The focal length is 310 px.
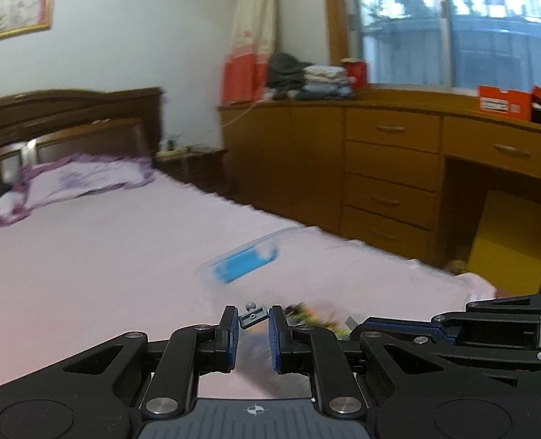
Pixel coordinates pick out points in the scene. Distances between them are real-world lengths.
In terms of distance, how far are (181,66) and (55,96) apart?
919 mm

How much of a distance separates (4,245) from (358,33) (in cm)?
226.6

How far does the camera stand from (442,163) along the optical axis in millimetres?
1133

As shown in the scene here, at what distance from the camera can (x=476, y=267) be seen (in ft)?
4.37

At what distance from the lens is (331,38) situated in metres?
1.80

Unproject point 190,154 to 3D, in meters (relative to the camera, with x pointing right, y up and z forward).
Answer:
(-0.490, 0.403, 1.851)

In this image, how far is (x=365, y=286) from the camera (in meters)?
0.54

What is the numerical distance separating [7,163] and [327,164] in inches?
73.50

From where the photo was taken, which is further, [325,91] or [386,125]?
[325,91]

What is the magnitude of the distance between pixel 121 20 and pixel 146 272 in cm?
194.9

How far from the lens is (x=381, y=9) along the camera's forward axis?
1613 mm

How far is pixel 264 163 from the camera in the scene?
201.6 centimetres

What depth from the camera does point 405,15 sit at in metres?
1.51

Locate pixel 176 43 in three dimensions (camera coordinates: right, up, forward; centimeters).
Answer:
(-65.8, 128.8, 192.9)

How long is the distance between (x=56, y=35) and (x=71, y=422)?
2.25 m

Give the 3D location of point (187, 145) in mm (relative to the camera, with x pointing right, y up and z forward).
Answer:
(-539, 492, 1956)

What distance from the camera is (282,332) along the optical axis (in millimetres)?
106

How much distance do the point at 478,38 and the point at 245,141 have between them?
1.67 metres

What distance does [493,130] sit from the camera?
0.90 meters

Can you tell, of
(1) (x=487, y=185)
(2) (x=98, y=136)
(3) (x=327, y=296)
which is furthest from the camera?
(2) (x=98, y=136)

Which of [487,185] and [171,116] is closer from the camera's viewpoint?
[487,185]

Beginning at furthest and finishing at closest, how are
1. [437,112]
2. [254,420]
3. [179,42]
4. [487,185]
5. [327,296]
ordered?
[179,42], [487,185], [437,112], [327,296], [254,420]

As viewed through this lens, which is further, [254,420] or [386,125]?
[386,125]
